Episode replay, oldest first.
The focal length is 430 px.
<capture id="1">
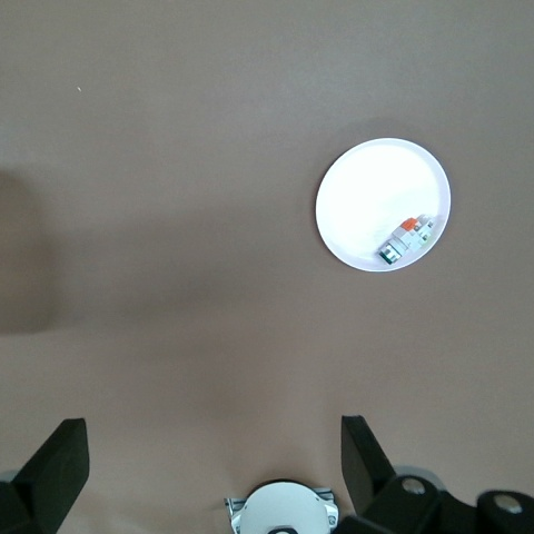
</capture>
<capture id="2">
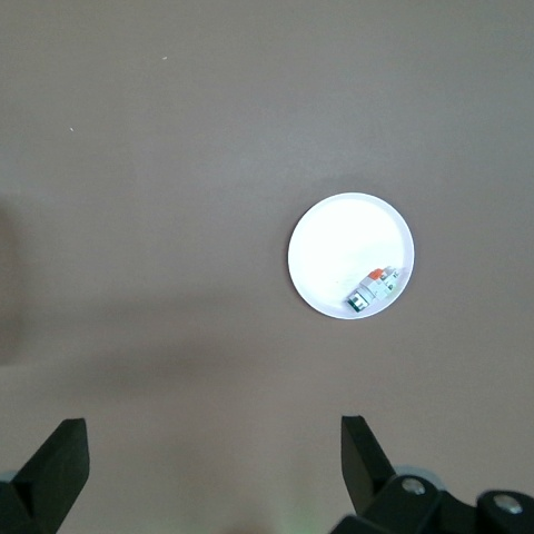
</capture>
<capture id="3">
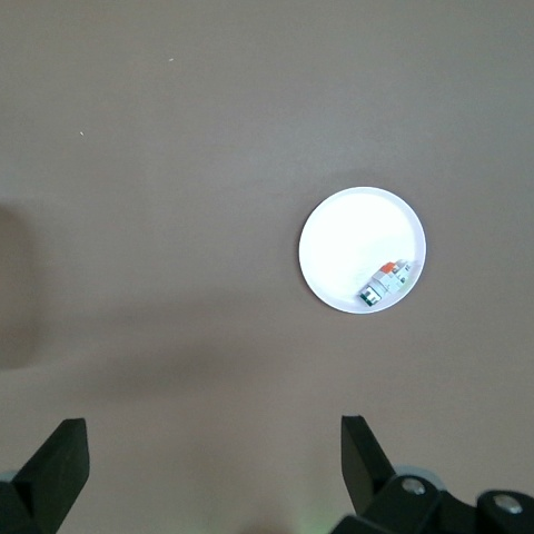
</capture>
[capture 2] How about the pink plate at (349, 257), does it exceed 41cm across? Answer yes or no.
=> no
